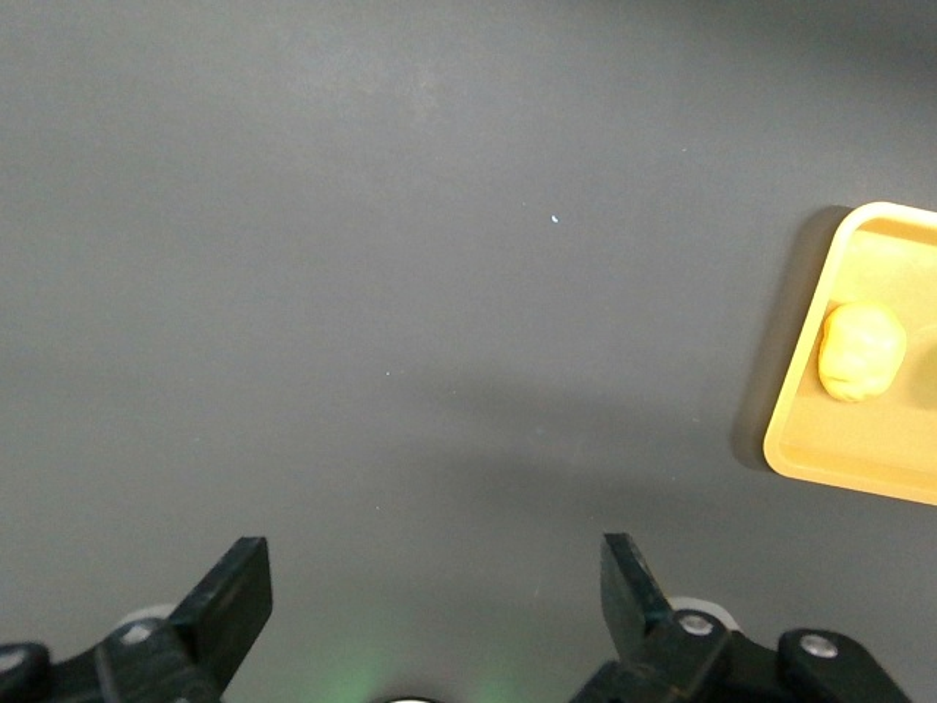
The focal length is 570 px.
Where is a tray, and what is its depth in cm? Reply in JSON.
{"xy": [870, 445], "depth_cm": 56.8}
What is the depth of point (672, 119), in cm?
50.0
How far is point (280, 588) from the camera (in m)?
0.62
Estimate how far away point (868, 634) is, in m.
0.62
